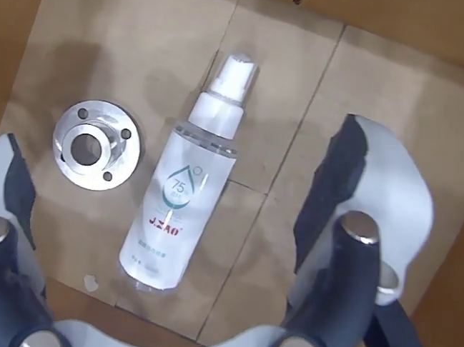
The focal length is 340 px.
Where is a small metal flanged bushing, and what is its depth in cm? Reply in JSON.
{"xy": [96, 140], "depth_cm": 19.9}
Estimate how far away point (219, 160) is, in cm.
18.3
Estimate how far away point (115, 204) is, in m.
0.219
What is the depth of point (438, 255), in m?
0.197
